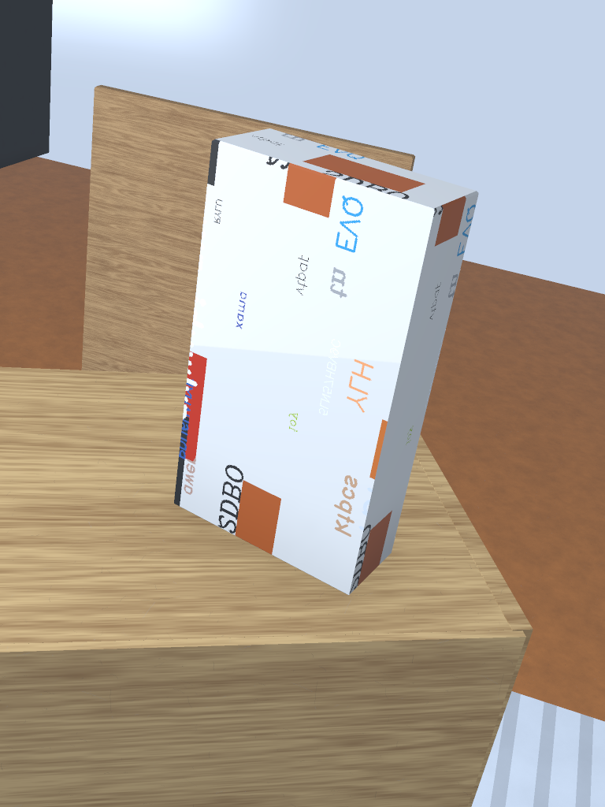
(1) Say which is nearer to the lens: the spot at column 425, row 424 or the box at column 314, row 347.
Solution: box at column 314, row 347
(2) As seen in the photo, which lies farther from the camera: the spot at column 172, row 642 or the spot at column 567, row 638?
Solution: spot at column 567, row 638
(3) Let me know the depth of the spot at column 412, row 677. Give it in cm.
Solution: 37.7
